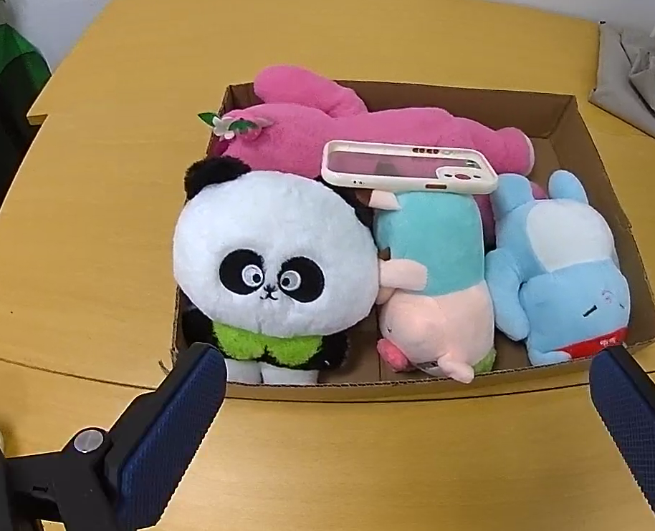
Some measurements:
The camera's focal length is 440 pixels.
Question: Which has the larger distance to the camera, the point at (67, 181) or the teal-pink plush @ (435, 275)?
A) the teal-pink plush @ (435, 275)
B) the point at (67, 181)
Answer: B) the point at (67, 181)

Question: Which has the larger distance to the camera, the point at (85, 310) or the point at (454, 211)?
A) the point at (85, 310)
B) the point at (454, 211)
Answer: A) the point at (85, 310)

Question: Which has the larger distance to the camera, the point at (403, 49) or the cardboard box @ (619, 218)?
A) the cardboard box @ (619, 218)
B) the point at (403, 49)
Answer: B) the point at (403, 49)

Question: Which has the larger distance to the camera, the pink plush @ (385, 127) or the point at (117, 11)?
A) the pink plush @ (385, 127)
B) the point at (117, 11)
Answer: B) the point at (117, 11)

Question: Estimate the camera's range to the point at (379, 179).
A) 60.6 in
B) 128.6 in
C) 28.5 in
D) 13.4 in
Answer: D) 13.4 in

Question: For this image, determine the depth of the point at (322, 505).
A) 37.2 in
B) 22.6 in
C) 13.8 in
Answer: C) 13.8 in

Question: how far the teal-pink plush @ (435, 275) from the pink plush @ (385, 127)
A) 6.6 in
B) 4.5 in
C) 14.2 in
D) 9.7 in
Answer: A) 6.6 in

